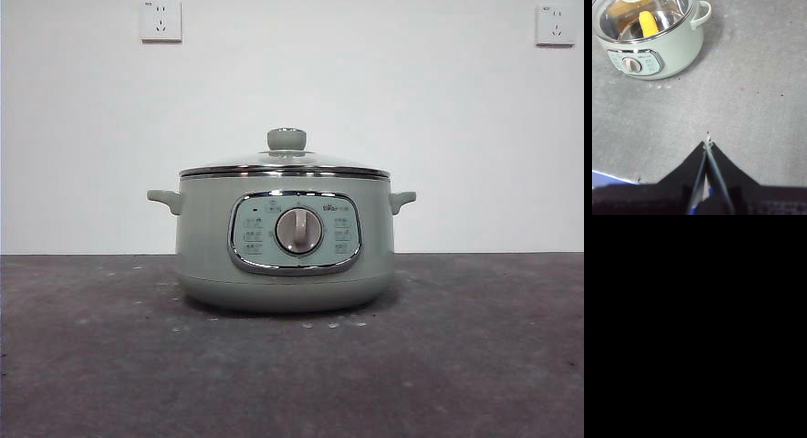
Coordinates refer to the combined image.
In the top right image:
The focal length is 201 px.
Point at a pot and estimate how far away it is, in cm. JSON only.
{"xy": [647, 47], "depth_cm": 40.0}
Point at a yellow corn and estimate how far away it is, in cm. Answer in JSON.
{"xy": [648, 23], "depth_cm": 49.9}
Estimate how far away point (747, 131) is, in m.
0.416
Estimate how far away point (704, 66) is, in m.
0.514
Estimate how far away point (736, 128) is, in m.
0.422
